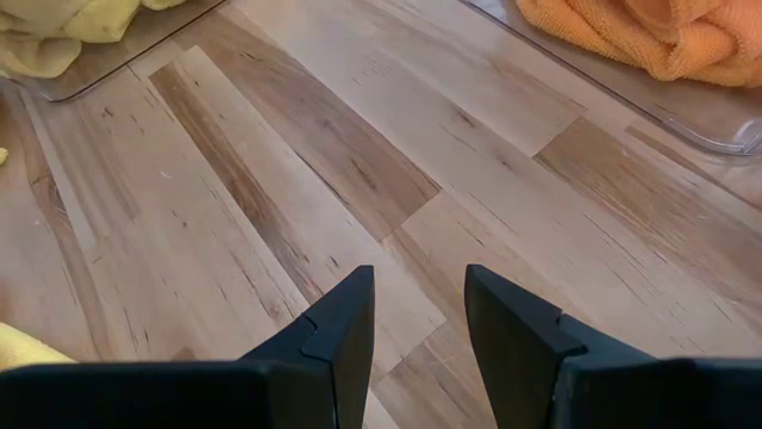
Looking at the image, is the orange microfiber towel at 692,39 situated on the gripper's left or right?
Right.

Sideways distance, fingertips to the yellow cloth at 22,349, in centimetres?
18.0cm to the left.

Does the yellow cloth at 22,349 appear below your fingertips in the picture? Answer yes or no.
Yes.

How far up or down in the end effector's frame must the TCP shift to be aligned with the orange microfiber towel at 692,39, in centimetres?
7.0cm up.

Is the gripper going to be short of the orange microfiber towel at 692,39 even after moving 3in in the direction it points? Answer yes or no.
Yes.

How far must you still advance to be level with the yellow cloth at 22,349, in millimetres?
About 49mm.

